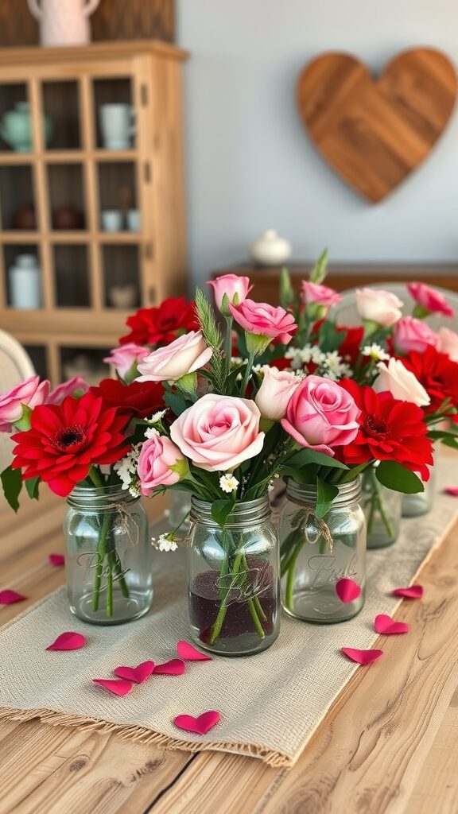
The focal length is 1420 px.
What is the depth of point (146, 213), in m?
3.397
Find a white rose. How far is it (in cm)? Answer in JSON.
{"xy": [400, 383], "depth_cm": 138.4}
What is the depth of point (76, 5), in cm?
336.1
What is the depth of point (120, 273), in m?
3.521
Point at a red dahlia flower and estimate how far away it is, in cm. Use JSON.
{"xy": [69, 441], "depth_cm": 127.4}
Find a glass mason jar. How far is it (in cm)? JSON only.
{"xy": [233, 578], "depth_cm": 129.8}
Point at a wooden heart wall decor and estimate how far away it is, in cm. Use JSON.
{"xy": [378, 114], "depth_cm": 326.5}
